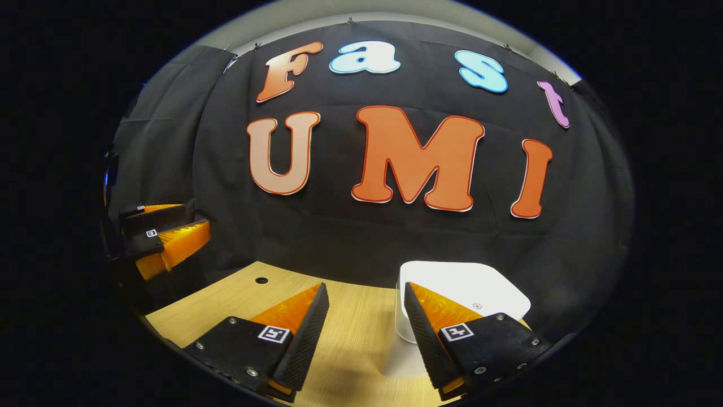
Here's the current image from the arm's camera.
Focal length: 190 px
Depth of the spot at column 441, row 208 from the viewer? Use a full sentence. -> The depth at the spot at column 441, row 208 is 0.484 m.
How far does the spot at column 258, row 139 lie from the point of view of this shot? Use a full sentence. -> In camera coordinates, the spot at column 258, row 139 has a depth of 0.524 m.
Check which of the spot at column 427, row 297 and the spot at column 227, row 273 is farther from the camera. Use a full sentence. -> For the spot at column 427, row 297 versus the spot at column 227, row 273, the deeper object is the spot at column 227, row 273.
